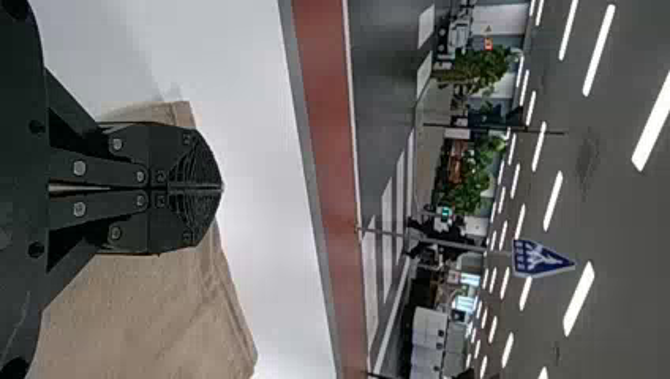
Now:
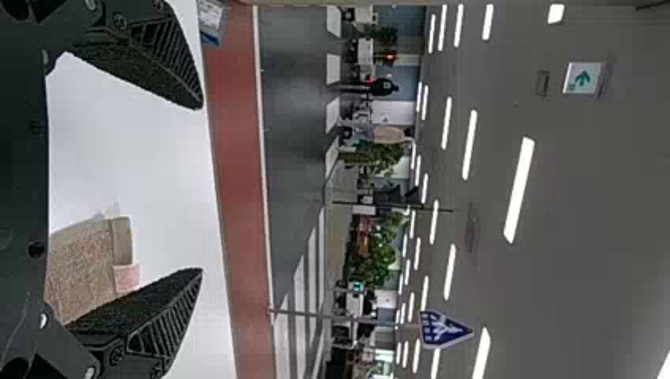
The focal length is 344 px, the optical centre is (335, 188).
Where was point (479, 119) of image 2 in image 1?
[617, 15]
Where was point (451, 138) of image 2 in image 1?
[572, 46]
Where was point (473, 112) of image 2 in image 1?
[609, 9]
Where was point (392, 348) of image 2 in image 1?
[479, 273]
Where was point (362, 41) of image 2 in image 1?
out of view
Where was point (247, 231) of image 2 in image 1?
[335, 152]
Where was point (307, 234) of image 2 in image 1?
[395, 158]
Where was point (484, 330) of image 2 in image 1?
[588, 264]
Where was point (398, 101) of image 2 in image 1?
[508, 5]
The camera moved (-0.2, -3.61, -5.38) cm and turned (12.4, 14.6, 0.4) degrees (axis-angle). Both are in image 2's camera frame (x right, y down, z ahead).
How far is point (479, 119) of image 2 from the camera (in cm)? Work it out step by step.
Match in image 1: (617, 15)
Lens distortion: small
With the camera's turn undone = (617, 15) rotated by (-12.4, -14.6, -0.4) degrees = (479, 117)
Shift in y = 117 - 119 = -2 px, too small to triangulate
Depth ≈ 577.8 cm
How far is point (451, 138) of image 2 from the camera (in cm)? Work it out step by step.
Match in image 1: (572, 46)
Lens distortion: small
With the camera's turn undone = (572, 46) rotated by (-12.4, -14.6, -0.4) degrees = (450, 138)
Shift in x = 450 - 451 = -1 px, too small to triangulate
Depth ≈ 791.8 cm
